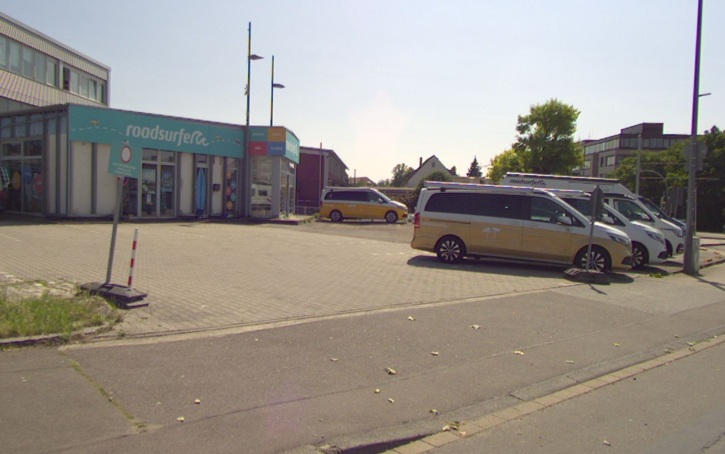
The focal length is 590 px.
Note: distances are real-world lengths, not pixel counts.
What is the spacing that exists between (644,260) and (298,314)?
39.6ft

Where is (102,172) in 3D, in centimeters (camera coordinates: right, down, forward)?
(-1012, -205, 2186)

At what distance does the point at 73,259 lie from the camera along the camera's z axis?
10731 mm

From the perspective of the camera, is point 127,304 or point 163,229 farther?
point 163,229

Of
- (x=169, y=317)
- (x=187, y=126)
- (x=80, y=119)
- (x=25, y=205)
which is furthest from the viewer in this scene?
(x=187, y=126)

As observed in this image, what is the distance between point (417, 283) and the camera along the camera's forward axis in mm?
10939

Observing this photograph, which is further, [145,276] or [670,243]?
[670,243]

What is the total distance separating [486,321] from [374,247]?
965 cm

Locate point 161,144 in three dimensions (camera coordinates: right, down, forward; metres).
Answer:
(-8.48, -3.36, 24.07)

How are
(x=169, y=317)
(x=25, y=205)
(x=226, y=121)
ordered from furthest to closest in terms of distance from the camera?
(x=226, y=121) → (x=25, y=205) → (x=169, y=317)

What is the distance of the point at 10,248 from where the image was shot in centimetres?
1190

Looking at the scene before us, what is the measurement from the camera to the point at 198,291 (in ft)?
27.6

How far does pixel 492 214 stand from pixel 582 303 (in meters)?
4.83

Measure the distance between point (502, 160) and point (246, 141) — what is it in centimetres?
4981

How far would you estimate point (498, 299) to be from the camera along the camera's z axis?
978cm

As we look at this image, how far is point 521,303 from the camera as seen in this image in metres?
9.66

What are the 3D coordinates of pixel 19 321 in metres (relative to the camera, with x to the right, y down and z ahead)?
(-3.23, 0.86, 5.21)

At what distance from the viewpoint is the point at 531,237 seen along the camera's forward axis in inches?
573

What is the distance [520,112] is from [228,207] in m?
47.8

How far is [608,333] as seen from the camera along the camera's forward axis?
26.7ft

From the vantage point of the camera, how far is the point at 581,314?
9.29 meters

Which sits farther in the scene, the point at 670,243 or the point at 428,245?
the point at 670,243

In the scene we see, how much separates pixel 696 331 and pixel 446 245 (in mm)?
6817
